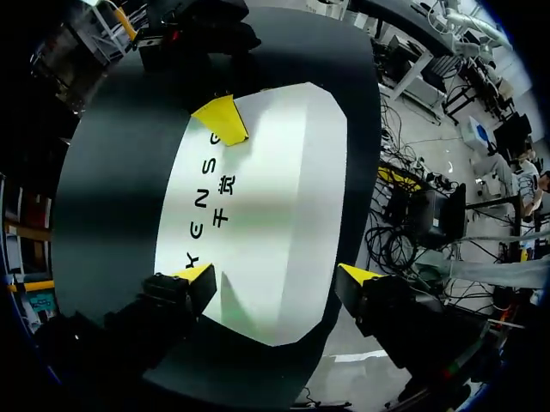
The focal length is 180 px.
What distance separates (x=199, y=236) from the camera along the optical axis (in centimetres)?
13.0

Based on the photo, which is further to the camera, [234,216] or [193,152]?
[193,152]

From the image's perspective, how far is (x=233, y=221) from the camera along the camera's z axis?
0.118 meters

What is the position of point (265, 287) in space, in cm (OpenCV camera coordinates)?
(-0.7, 5.1, 10.0)

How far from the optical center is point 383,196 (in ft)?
2.900

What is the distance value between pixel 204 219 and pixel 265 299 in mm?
74

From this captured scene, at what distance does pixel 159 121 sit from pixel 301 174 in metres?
0.249

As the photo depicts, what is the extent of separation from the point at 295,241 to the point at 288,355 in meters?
0.195

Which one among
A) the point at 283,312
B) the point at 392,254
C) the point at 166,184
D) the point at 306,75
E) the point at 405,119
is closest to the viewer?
the point at 283,312

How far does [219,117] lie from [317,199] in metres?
0.083

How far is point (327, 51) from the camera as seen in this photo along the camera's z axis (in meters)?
0.246

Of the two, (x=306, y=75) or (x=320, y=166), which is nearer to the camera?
(x=320, y=166)

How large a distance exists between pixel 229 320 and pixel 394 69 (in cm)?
183.4

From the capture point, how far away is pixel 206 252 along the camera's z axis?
0.124 meters

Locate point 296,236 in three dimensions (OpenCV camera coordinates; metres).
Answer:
(0.012, 0.020, 0.101)

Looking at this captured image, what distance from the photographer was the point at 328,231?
0.118 m

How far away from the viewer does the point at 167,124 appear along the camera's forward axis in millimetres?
215

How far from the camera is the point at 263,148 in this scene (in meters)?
0.117

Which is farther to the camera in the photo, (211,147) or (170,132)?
(170,132)

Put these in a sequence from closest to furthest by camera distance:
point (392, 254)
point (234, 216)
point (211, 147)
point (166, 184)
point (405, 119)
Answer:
1. point (234, 216)
2. point (211, 147)
3. point (166, 184)
4. point (392, 254)
5. point (405, 119)

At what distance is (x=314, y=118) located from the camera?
0.364 feet

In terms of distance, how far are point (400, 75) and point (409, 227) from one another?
4.110 ft

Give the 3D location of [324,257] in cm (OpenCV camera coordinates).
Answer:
(3.2, 3.8, 11.5)
